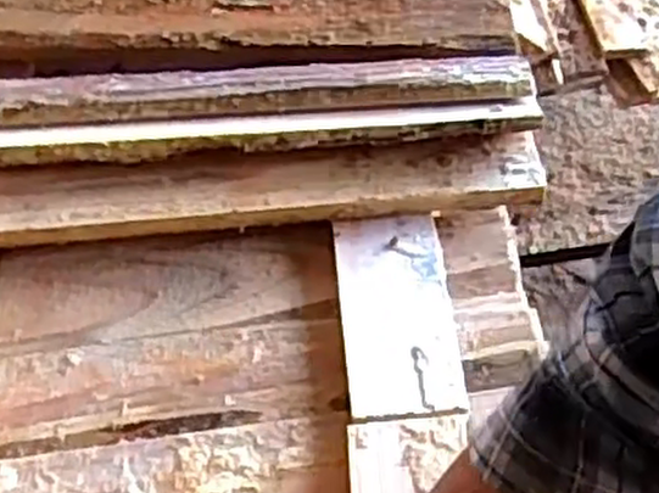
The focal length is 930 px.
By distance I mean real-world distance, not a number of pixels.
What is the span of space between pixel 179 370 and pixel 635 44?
1028 millimetres

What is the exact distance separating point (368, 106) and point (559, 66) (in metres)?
0.764

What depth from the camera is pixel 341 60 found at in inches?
28.50

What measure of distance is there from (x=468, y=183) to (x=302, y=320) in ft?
0.500

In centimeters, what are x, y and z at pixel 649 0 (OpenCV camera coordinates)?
(53.1, -40.7, 147.6)

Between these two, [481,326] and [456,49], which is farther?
[456,49]

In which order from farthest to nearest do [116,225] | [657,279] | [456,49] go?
1. [456,49]
2. [116,225]
3. [657,279]

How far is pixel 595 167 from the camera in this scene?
155.7 centimetres

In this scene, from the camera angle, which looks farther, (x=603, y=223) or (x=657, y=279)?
(x=603, y=223)

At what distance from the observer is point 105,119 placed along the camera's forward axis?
2.239ft

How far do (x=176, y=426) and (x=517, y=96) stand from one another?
327mm

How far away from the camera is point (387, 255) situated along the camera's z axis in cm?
65.2

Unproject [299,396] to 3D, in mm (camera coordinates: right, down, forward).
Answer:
(-19, 95, 612)

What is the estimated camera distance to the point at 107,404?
2.022 ft

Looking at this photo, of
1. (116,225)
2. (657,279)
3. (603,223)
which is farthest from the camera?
(603,223)

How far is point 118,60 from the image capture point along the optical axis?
0.756 m

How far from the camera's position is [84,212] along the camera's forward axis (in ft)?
2.158

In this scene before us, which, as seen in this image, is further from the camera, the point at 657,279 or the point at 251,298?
the point at 251,298

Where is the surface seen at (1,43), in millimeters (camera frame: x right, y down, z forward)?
(-260, -163, 749)

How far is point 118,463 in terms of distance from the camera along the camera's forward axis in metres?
0.595

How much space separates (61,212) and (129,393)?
0.449 feet

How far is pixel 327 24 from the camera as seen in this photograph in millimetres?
742

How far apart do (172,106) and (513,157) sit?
0.826ft
